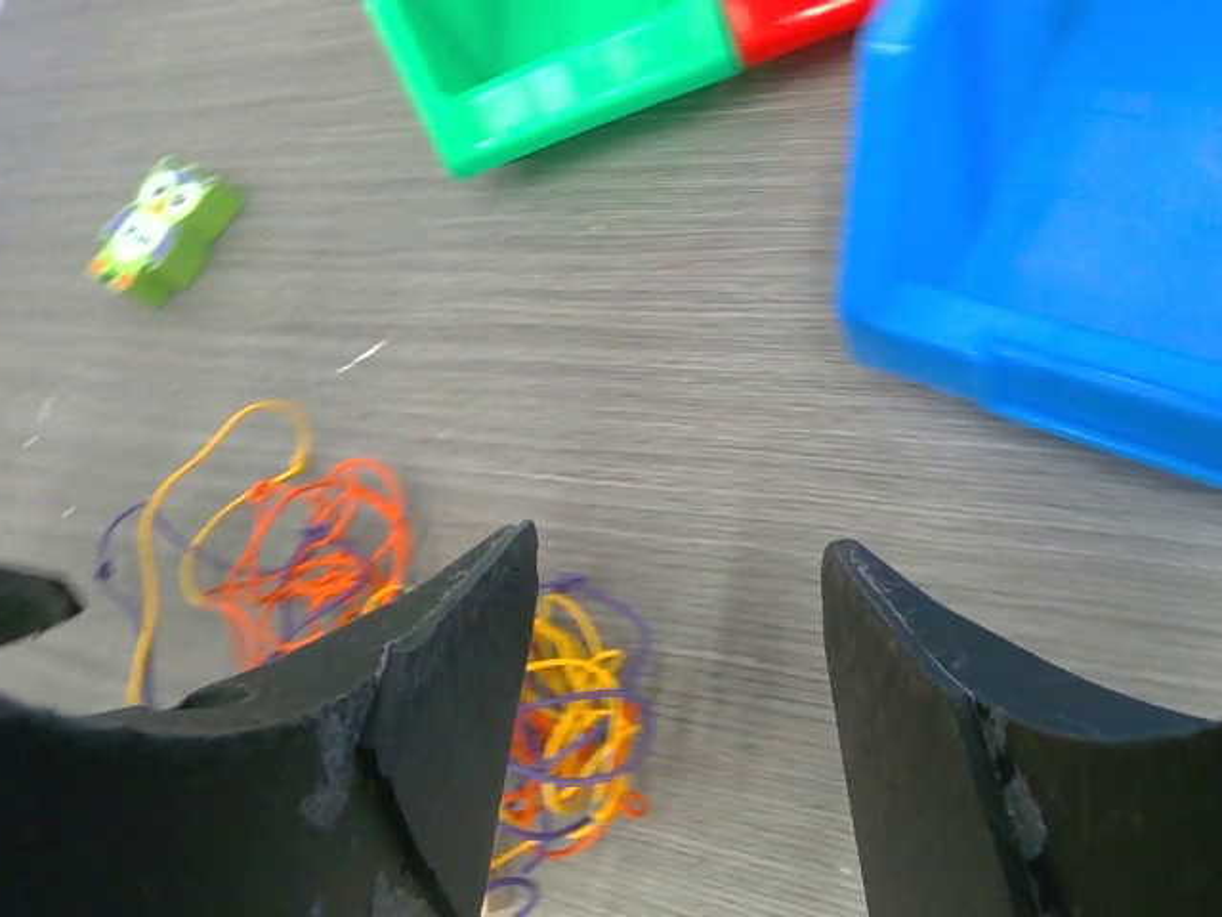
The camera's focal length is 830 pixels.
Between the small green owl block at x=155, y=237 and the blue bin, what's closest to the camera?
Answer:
The blue bin
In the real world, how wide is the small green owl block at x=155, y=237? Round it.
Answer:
7 cm
